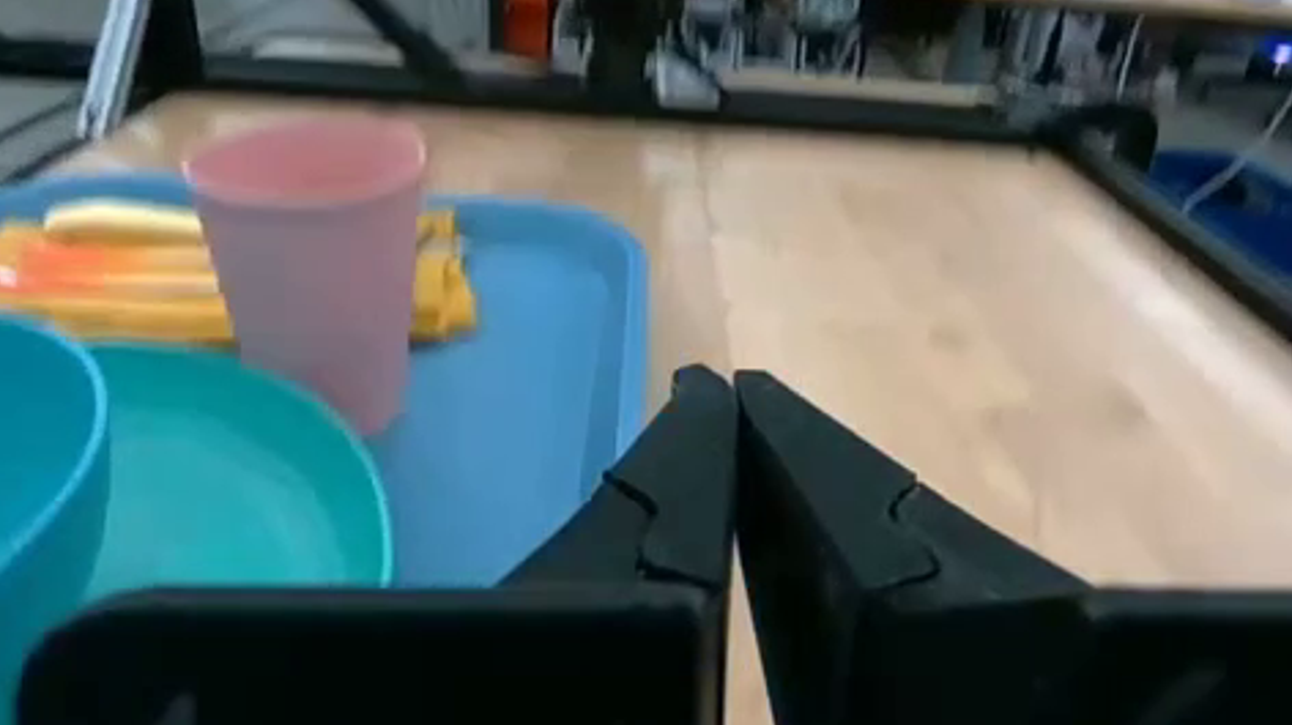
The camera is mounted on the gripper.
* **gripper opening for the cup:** 6.7 cm
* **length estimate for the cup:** 10.6 cm
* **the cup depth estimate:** 30.0 cm
